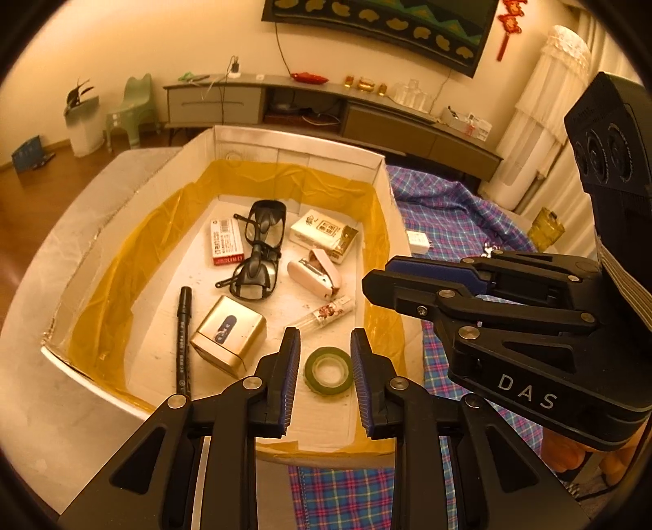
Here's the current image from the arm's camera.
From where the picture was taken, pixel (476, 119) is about 55 inches away.
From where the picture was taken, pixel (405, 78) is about 50 inches away.
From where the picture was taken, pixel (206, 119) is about 46 inches away.
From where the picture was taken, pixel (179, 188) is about 9 inches away.
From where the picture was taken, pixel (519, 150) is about 49 inches away.
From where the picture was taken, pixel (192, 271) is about 10 inches away.
